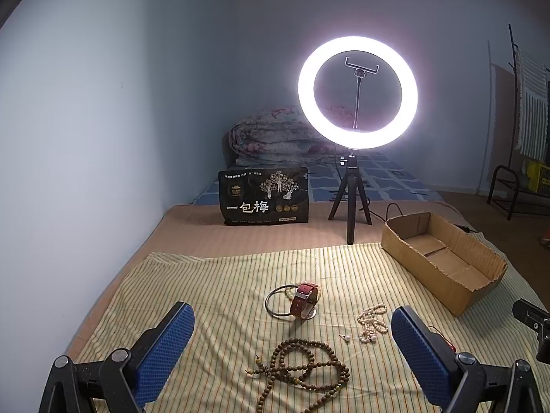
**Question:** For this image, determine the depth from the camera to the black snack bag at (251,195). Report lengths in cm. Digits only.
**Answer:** 61.3

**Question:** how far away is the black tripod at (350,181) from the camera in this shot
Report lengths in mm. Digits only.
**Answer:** 535

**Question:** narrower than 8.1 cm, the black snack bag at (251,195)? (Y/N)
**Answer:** N

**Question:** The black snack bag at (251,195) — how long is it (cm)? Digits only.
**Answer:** 23.4

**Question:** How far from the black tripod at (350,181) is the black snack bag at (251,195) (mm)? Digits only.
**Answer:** 255

